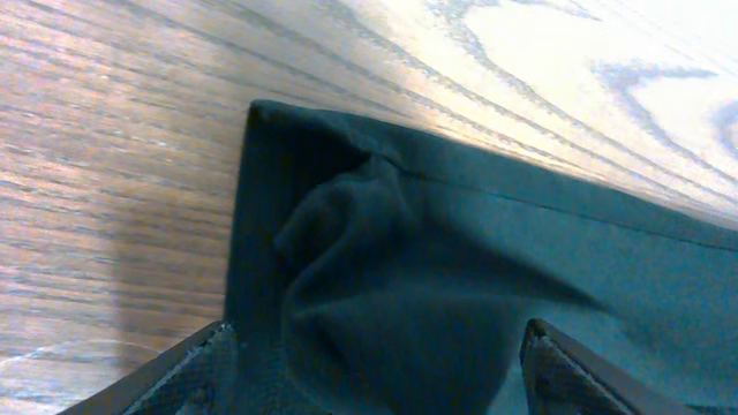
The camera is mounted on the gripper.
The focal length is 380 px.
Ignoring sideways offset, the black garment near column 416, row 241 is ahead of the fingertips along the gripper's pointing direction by 59 millimeters.
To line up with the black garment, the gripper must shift right.
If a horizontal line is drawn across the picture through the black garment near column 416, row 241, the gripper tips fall below it.
